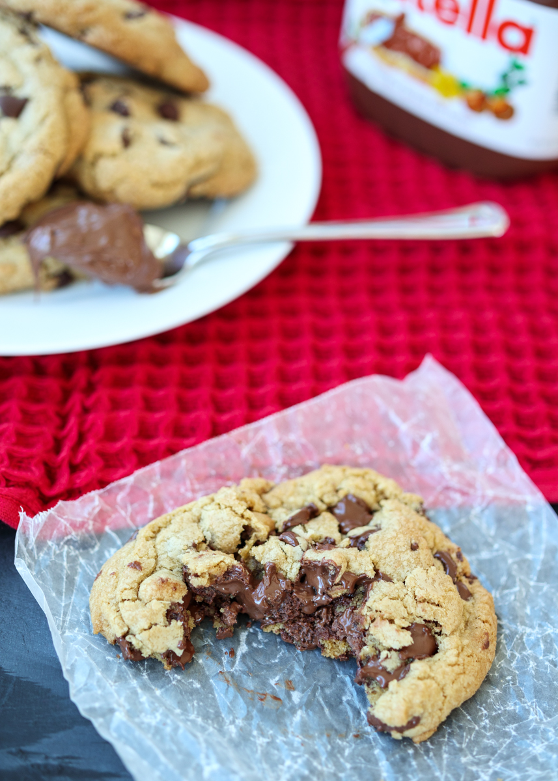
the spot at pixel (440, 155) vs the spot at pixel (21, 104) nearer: spot at pixel (21, 104)
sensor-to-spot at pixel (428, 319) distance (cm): 35.4
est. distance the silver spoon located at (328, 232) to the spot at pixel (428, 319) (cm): 4.4
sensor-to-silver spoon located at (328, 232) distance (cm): 35.4
